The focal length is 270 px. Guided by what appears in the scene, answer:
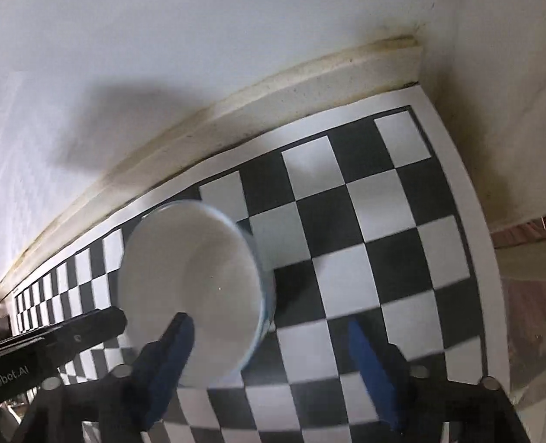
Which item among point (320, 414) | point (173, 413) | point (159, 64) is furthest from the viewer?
point (173, 413)

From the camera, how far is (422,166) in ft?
0.526

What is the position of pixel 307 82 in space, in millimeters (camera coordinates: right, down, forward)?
(23, -95, 163)

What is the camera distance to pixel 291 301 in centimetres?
17.7

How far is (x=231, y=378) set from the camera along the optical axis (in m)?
0.181

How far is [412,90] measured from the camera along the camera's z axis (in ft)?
0.554

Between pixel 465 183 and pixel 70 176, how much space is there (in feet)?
1.036

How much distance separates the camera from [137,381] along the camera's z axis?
0.210 ft

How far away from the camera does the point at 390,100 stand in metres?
0.174

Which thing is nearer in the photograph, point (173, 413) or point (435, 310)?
point (435, 310)

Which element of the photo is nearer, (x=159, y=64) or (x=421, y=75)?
(x=159, y=64)

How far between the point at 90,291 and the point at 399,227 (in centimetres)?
32.5

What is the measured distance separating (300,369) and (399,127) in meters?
0.187

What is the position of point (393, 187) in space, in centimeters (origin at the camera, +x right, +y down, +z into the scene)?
(8.1, -2.4, 16.5)

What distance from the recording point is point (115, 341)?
0.761ft

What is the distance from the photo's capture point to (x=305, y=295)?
6.85 inches

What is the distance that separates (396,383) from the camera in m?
0.064

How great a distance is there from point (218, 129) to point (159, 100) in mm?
51

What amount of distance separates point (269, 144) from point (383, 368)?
173mm

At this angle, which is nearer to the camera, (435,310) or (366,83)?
(435,310)

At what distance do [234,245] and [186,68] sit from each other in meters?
0.128

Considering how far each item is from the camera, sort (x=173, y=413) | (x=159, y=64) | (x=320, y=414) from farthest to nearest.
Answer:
(x=173, y=413), (x=320, y=414), (x=159, y=64)

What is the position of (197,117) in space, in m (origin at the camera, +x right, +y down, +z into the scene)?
(-0.054, -0.077, 0.179)
